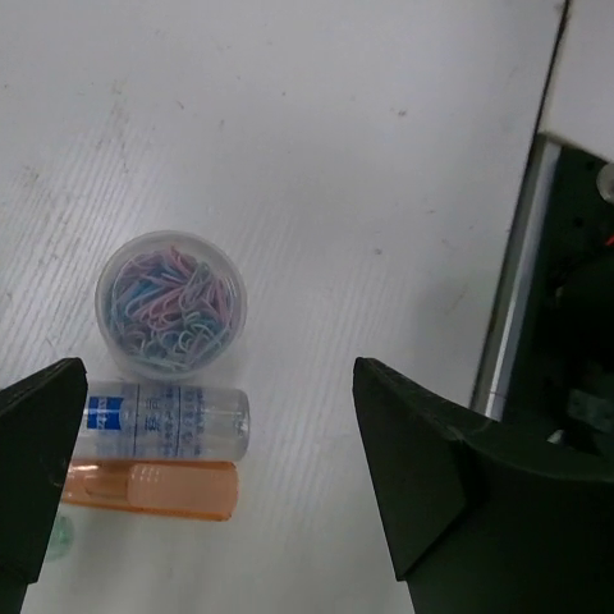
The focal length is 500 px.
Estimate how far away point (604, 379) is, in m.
0.275
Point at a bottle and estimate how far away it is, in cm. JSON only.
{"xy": [198, 491], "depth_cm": 22.1}
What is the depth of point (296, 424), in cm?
24.8
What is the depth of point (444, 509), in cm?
8.6
